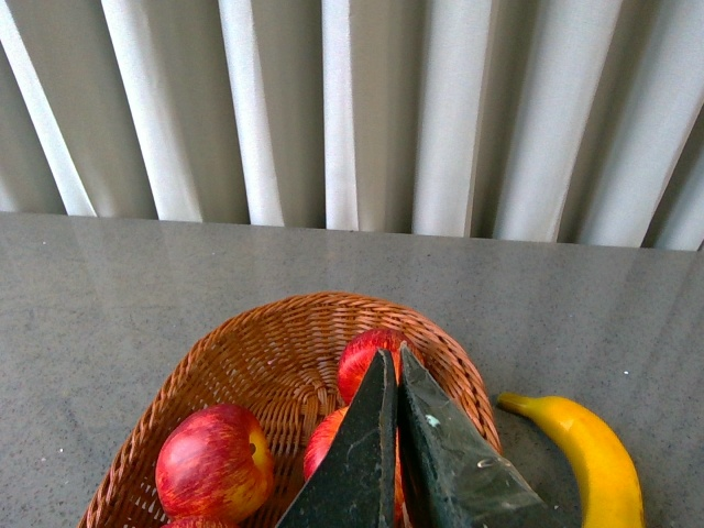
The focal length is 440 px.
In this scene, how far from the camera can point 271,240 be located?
0.65 metres

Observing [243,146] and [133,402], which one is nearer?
[133,402]

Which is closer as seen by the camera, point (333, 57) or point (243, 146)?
point (333, 57)

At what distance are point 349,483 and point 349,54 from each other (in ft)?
1.75

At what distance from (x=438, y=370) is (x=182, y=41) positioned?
1.658ft

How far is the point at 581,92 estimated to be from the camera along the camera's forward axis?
0.52 metres

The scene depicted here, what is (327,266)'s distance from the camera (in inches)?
23.04

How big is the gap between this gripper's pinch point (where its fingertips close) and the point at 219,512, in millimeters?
198

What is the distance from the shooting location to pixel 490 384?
411 millimetres

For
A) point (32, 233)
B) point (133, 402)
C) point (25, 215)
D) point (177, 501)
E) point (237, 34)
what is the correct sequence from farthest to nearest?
point (25, 215), point (32, 233), point (237, 34), point (133, 402), point (177, 501)

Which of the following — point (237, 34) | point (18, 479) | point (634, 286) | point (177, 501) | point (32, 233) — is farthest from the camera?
point (32, 233)

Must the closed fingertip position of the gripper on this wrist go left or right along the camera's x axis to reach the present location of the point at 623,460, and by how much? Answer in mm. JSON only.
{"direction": "right", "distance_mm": 181}

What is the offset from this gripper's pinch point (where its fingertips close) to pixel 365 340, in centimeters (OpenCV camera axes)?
(0.2, 3.0, 22.4)

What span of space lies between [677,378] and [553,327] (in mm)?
118

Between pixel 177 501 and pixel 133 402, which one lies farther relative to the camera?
pixel 133 402

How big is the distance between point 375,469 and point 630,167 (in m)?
0.66

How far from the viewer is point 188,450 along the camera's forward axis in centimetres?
24.9

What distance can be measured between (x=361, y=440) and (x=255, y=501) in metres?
0.23

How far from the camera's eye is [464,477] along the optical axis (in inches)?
2.47

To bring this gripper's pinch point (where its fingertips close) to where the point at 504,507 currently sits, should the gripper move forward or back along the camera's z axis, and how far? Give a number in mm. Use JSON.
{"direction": "back", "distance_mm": 44}

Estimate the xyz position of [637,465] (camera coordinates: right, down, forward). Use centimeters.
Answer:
(22.4, 15.2, 34.0)

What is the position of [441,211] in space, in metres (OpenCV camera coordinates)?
(0.132, -0.087, 0.643)

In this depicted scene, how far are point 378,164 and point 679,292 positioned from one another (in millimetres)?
417

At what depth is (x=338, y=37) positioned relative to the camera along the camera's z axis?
507mm

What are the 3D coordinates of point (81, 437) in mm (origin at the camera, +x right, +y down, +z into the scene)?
(-221, 136, 357)

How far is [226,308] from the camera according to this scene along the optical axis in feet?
1.66

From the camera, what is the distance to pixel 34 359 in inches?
17.05
